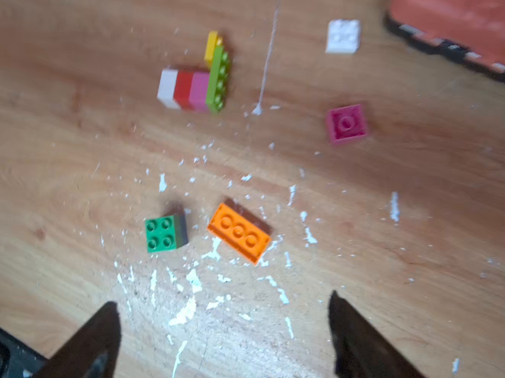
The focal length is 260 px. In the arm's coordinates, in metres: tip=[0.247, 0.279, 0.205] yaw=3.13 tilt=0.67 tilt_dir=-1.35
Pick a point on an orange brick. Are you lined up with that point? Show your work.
Orange brick: pixel (238, 232)
Where the gripper would land, going straight down: (257, 252)
Offset right in the image ~ -0.020 m
Offset up in the image ~ 0.020 m
Image right, in the arm's axes = (cos(yaw), sin(yaw)) = (cos(3.13), sin(3.13)) = (-1.000, 0.012)
Image up, in the arm's axes = (-sin(yaw), cos(yaw)) = (-0.012, -1.000)
Move = offset right * image right + offset up * image up = -0.020 * (-1.000, 0.012) + 0.020 * (-0.012, -1.000) = (0.020, -0.020) m
New position = tip + move = (0.247, 0.279) + (0.020, -0.020) = (0.267, 0.259) m
Distance to move = sqrt(0.020**2 + (-0.020)**2) = 0.028 m
Lined up (within 0.02 m)? 0.028 >= 0.02, so no
